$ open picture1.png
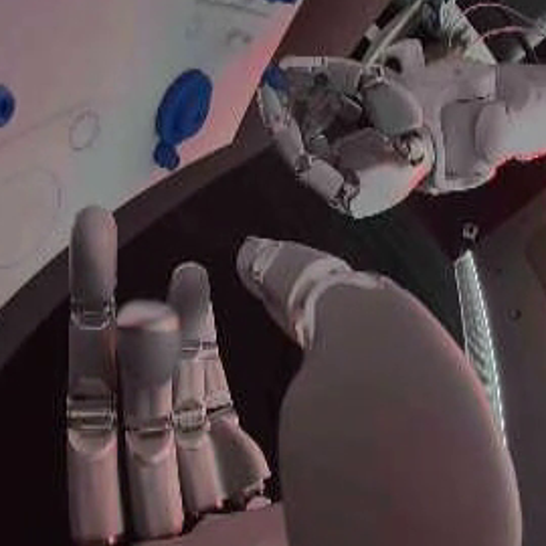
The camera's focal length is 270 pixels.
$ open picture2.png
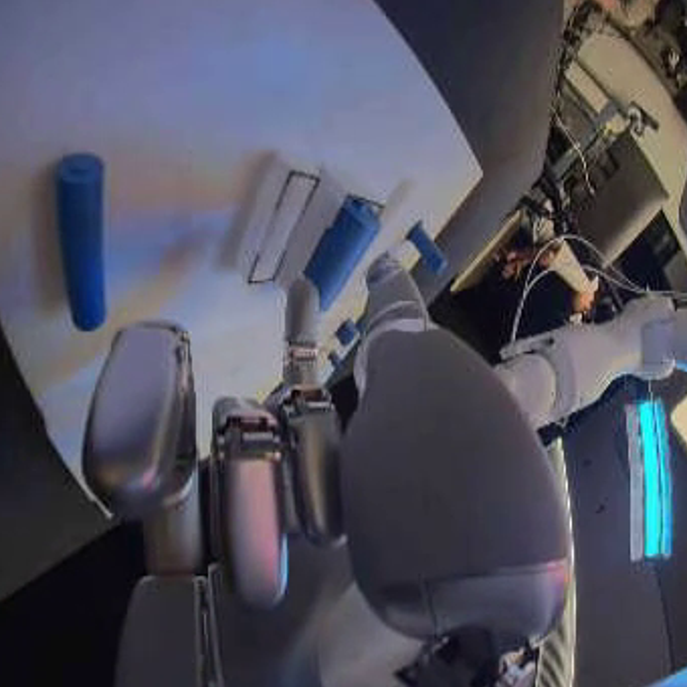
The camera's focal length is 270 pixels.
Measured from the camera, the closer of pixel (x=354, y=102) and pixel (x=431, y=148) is pixel (x=354, y=102).
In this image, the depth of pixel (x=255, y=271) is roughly 13.3 cm.
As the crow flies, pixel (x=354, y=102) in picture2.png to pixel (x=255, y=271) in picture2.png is 8.2 cm.
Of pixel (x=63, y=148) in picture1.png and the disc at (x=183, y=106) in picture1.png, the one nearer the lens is pixel (x=63, y=148) in picture1.png.
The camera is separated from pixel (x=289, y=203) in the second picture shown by 11.5 cm.
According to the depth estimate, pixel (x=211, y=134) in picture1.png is 32.6 cm from the camera.
